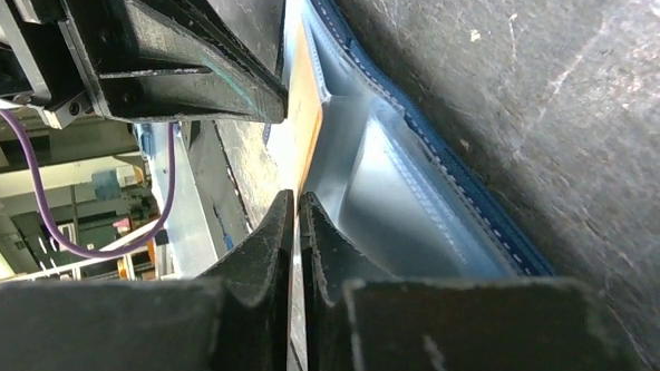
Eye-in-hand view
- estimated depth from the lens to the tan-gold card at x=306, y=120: 14.5 centimetres.
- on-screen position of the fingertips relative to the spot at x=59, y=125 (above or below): Below.
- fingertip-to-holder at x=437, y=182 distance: 5.7 centimetres.
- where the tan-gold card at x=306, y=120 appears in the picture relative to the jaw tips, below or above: Above.
